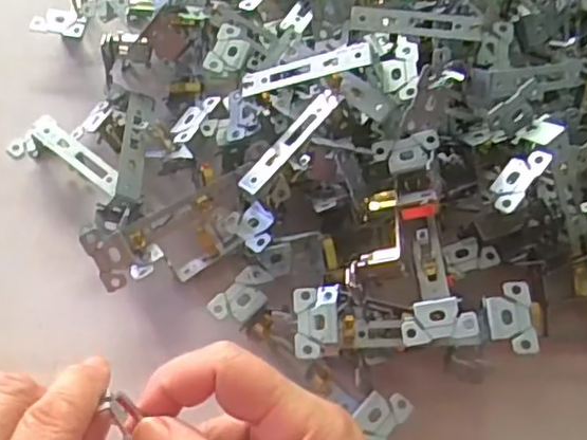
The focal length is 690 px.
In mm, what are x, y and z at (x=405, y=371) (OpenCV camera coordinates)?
(58, 79, 359)

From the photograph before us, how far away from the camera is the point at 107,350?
1.133 feet

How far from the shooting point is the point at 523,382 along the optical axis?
360 millimetres

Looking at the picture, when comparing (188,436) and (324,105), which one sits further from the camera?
(324,105)

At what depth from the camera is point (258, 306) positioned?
341mm

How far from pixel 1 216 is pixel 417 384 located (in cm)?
24.5

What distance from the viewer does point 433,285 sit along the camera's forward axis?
338 millimetres

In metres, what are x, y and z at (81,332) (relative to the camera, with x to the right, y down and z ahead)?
(-0.109, 0.058, 0.349)

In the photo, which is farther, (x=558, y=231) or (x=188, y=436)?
(x=558, y=231)

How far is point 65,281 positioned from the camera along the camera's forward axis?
14.27 inches

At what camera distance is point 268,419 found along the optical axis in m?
0.258

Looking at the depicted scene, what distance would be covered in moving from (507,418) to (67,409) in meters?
0.218

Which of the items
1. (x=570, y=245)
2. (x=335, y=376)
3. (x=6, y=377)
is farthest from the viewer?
(x=570, y=245)

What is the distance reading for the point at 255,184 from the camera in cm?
33.9

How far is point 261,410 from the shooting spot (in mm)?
258

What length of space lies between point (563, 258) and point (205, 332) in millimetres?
199

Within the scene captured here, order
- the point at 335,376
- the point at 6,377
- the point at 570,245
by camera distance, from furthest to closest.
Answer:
the point at 570,245 → the point at 335,376 → the point at 6,377

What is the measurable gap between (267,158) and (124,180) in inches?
3.09

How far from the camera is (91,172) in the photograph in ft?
1.219

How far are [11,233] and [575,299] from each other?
31.2 cm

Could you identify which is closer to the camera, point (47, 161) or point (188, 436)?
point (188, 436)

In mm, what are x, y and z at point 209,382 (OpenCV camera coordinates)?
(-32, 62, 262)

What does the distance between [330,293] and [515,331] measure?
0.084 metres
